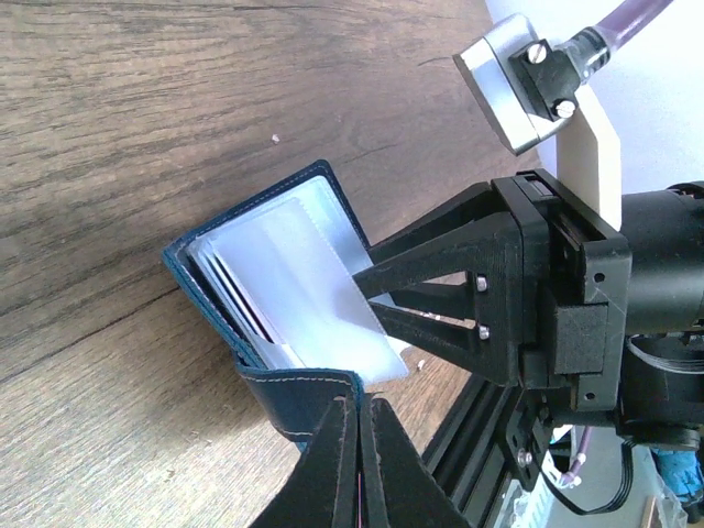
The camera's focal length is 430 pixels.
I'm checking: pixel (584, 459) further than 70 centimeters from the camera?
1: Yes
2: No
2
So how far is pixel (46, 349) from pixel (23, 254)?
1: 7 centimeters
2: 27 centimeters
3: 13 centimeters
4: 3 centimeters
4
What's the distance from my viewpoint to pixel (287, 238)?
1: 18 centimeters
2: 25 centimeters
1
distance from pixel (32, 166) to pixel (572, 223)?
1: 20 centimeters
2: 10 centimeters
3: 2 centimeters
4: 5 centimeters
1
